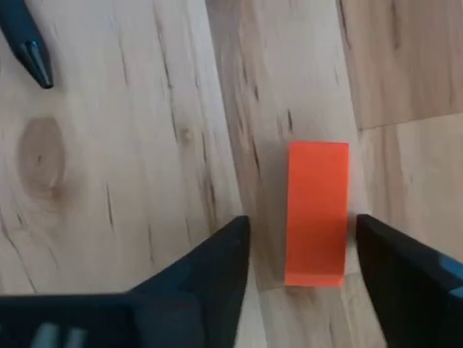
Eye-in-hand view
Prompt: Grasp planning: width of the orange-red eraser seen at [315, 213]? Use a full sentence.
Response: Width-wise, the orange-red eraser seen at [315, 213] comes in at 1.7 cm.

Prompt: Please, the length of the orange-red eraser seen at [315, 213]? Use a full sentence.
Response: Along its longest axis, the orange-red eraser seen at [315, 213] measures 4.3 cm.

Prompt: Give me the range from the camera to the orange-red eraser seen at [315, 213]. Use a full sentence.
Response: The distance between the lens and the orange-red eraser seen at [315, 213] is 9.0 cm.

